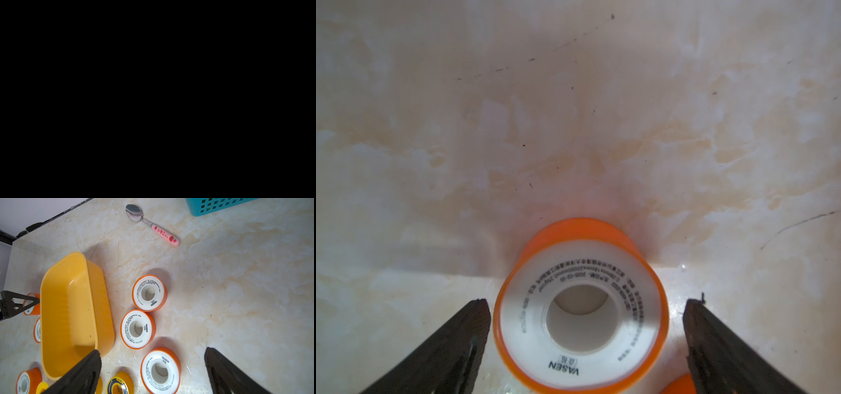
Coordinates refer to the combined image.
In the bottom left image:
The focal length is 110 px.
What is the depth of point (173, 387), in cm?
18.1
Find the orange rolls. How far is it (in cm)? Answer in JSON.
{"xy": [160, 371], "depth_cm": 21.1}
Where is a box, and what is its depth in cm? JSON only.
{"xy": [68, 308], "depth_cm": 32.7}
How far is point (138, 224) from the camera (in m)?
0.294
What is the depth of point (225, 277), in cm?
20.1
